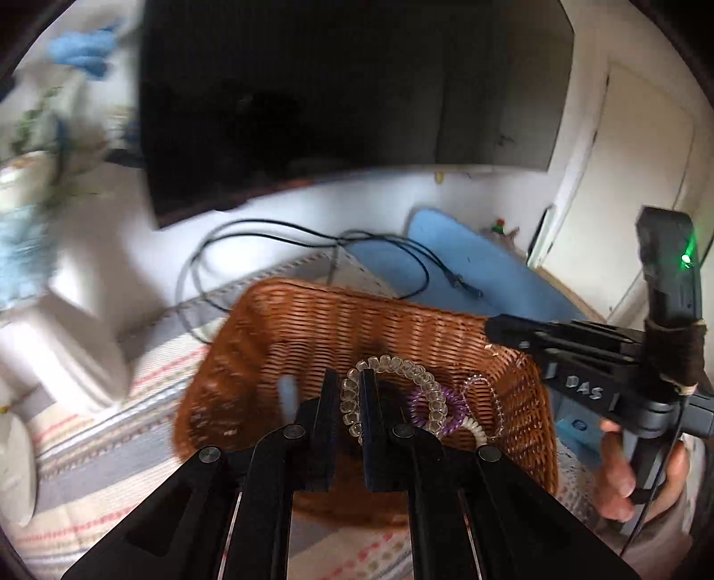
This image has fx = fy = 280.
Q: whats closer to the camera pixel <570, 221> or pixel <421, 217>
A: pixel <421, 217>
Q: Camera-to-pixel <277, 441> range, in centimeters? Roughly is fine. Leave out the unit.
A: 7
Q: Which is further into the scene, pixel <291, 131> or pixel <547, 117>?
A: pixel <547, 117>
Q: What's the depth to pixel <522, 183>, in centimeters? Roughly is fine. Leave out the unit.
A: 85
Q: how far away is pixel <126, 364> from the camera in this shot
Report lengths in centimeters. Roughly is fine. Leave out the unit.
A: 23
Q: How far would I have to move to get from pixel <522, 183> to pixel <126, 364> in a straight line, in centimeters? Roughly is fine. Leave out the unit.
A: 124
